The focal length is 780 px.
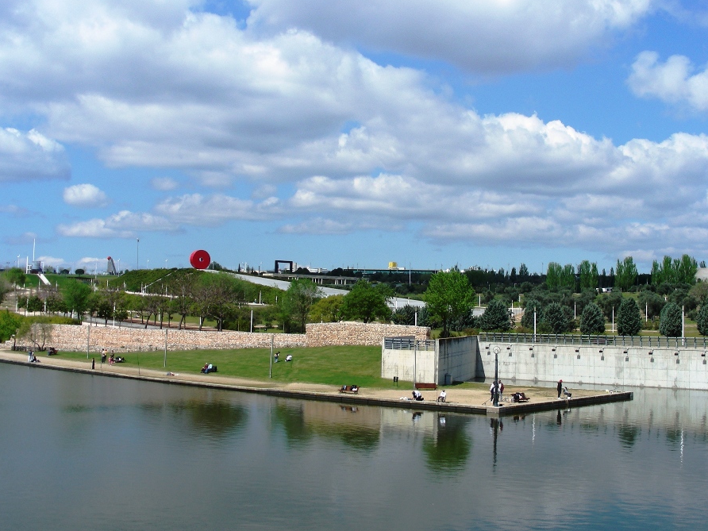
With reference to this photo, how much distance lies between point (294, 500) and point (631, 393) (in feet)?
119

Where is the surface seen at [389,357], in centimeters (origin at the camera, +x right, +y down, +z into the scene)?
(265, 692, 5820)

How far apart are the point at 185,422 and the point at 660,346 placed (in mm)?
38341

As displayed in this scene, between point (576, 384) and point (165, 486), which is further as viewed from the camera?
point (576, 384)

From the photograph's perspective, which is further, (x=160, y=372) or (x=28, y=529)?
(x=160, y=372)

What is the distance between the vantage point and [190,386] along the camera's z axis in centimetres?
5836

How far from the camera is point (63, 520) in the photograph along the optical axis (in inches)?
1004

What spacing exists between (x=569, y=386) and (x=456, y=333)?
1791 centimetres

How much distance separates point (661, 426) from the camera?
44.3 meters

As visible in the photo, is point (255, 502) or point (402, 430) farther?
point (402, 430)

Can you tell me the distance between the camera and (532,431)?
42.3 meters

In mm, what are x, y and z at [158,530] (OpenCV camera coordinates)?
(-6154, 8347, 24544)

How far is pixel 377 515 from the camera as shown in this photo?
26.2m

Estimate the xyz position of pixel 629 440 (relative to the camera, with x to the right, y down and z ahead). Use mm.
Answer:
(14259, 9079, 40002)

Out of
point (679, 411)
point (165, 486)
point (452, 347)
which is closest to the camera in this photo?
point (165, 486)

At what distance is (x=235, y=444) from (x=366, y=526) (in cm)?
1342

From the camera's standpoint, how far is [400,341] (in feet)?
189

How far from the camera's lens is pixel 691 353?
195 feet

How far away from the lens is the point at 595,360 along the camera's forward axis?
206 feet

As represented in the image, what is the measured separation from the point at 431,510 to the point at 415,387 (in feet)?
89.4

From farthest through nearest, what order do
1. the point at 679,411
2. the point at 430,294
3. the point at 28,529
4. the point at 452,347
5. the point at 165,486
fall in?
the point at 430,294 > the point at 452,347 > the point at 679,411 > the point at 165,486 > the point at 28,529

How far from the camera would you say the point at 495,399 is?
4838 cm

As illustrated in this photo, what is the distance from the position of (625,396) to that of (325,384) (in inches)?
849
